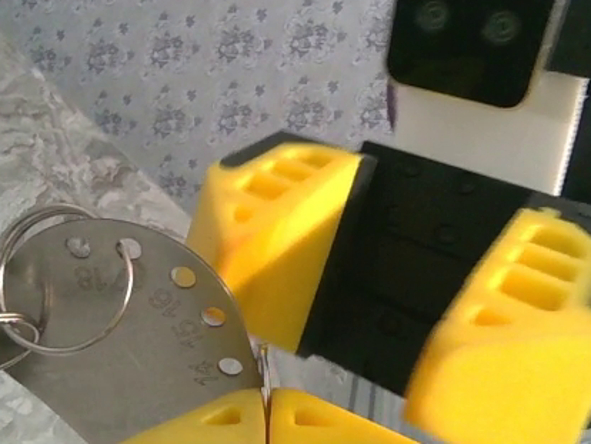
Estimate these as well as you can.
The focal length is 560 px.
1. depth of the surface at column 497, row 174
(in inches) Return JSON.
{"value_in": 6.5}
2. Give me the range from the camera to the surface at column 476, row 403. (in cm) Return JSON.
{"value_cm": 8.6}
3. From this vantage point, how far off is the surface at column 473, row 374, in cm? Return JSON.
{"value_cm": 8.5}
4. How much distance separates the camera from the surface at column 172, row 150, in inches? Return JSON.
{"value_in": 28.0}
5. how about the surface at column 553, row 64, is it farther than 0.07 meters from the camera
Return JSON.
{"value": true}
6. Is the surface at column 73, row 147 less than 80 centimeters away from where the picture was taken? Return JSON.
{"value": true}
